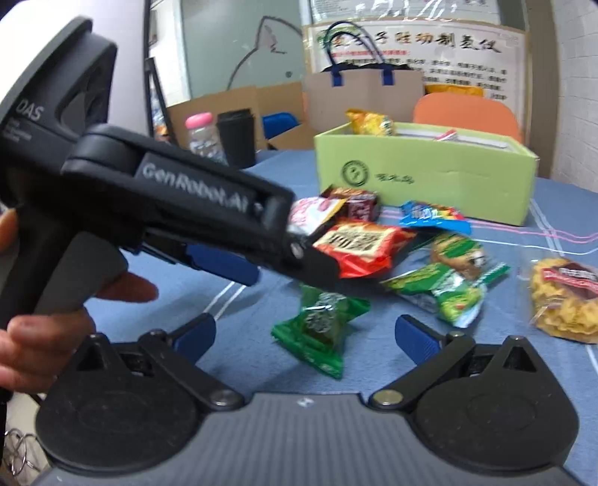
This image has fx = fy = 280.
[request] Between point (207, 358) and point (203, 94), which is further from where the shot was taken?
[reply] point (203, 94)
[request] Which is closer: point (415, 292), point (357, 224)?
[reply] point (415, 292)
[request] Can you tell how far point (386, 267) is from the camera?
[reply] ~7.7 inches
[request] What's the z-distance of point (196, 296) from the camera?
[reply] ~9.1 inches
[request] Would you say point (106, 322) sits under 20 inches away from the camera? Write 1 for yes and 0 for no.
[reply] 1
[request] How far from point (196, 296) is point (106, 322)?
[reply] ~3.8 inches
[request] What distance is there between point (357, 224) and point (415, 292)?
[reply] ~3.9 inches
